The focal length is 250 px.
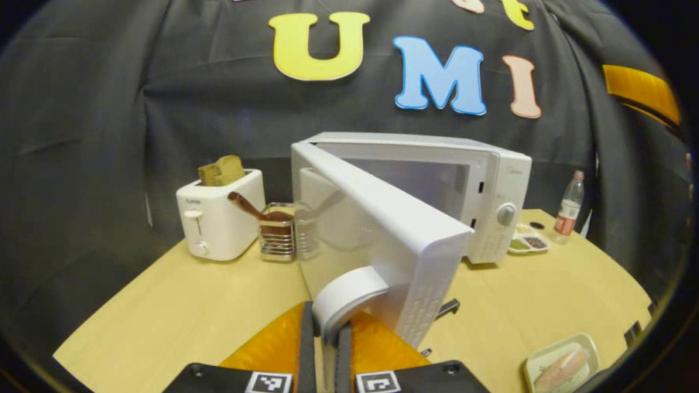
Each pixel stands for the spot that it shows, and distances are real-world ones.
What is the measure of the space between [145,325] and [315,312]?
1.198 ft

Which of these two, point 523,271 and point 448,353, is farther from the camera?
point 523,271

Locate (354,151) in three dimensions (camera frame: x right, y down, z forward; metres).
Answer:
(0.008, -0.084, 0.397)

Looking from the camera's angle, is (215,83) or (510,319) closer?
(510,319)

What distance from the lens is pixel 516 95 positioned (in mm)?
782

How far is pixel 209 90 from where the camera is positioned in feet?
2.23

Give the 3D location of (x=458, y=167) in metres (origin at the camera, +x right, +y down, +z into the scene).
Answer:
(0.229, -0.068, 0.479)

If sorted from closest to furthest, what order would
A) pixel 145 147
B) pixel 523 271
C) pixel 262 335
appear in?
1. pixel 262 335
2. pixel 523 271
3. pixel 145 147

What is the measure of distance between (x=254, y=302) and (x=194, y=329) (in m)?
0.12

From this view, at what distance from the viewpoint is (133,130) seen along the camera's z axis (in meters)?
0.58

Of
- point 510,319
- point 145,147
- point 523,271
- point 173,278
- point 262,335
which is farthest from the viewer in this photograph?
point 145,147

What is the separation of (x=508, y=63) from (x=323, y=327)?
1.17m

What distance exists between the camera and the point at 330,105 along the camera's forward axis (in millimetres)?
773

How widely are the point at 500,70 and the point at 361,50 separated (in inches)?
22.98

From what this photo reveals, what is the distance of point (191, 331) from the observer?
26.5 cm

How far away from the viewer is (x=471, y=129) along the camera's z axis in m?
0.84

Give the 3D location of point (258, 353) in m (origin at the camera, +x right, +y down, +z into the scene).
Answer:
(-0.037, 0.077, 0.081)

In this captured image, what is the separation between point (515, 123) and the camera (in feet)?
2.70

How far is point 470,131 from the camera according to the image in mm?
843

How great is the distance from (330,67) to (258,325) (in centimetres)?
83.2

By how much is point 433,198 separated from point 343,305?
481 mm

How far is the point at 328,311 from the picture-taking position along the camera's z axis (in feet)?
0.38

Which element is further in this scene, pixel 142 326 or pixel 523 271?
pixel 523 271
